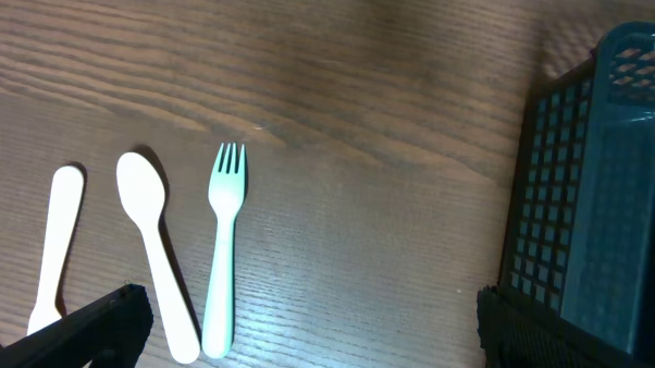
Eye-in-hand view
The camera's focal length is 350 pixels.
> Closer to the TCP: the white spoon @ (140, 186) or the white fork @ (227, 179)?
The white fork
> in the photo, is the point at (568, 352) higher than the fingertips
No
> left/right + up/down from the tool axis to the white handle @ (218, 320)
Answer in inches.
Left: 2.6 inches; down: 5.3 inches
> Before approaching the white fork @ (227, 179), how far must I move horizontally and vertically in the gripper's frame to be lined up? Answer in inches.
Left: 2.3 inches; down: 1.6 inches
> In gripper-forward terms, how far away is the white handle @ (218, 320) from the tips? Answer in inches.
Roughly 4.6 inches
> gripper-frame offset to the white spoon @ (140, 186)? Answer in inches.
Left: 4.9 inches; down: 1.8 inches; forward: 6.3 inches
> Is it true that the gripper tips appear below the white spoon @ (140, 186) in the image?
Yes
